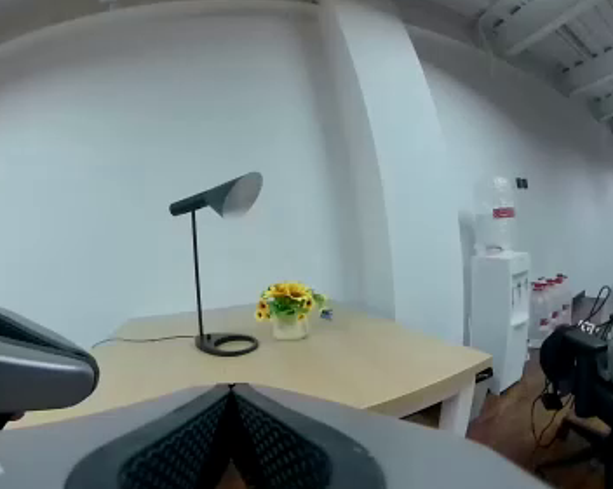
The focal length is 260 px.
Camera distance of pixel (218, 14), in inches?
51.7 inches

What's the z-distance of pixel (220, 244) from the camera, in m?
1.258 metres

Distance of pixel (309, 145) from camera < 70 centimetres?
no

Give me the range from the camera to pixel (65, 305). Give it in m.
0.946 metres

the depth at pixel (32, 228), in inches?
35.0 inches

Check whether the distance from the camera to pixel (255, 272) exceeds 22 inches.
yes

